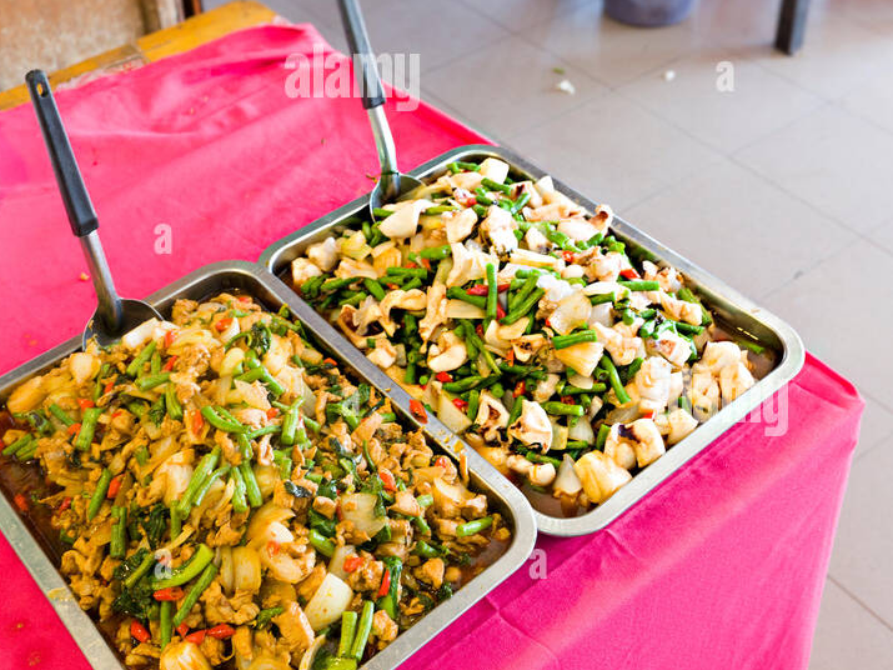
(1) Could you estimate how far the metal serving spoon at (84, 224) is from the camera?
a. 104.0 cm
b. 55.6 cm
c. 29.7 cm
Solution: a. 104.0 cm
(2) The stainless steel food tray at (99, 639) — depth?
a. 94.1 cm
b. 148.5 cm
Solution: a. 94.1 cm
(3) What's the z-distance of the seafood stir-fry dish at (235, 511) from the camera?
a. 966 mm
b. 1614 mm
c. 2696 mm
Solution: a. 966 mm
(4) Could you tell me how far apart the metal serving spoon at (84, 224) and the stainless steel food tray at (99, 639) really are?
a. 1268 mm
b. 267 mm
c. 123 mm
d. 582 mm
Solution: b. 267 mm
